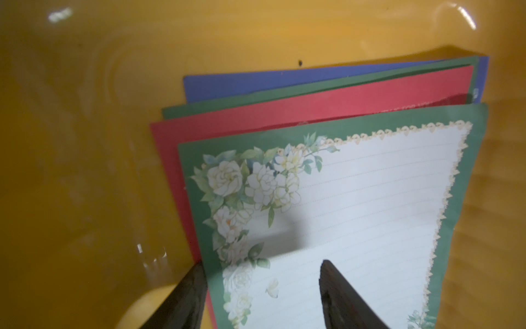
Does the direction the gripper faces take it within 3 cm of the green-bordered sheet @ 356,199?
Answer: no
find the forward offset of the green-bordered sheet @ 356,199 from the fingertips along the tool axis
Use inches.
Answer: 1 in.
